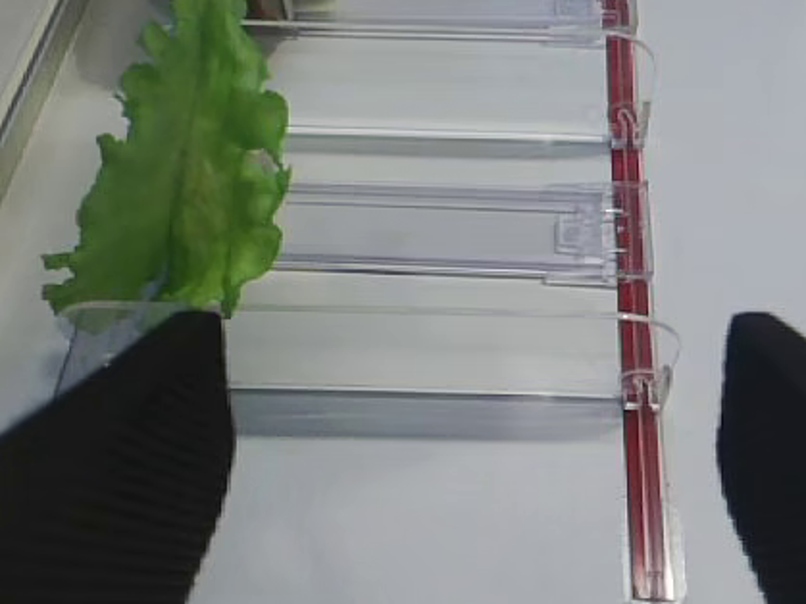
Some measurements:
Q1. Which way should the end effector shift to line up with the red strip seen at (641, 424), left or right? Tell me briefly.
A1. Confirmed: right.

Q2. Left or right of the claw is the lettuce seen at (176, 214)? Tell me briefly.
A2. Looks like left.

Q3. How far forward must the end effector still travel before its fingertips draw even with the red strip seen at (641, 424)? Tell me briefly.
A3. 139 millimeters along the approach axis.

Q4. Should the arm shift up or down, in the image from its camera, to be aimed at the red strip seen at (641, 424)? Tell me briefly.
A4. Should be down.

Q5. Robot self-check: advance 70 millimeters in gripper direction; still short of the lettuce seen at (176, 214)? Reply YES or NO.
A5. YES

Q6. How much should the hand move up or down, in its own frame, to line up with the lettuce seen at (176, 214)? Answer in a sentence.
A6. Shift 51 millimeters down.

